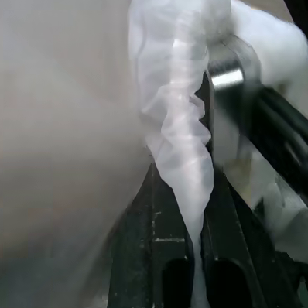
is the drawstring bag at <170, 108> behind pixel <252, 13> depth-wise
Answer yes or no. No
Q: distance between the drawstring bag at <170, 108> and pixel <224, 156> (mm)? Around 30 mm, point to point.
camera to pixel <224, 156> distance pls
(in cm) Maybe 9.5 cm.
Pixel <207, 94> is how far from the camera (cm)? Somewhere near 8.2 cm.
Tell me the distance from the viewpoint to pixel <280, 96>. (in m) Somewhere near 0.092 m.
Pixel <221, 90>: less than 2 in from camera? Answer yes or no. No
